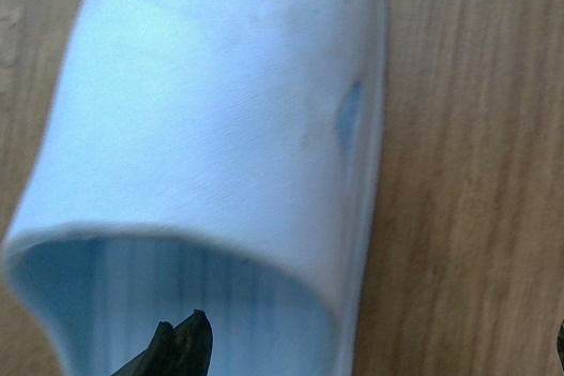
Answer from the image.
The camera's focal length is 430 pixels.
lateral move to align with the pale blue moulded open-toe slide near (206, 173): left 3 centimetres
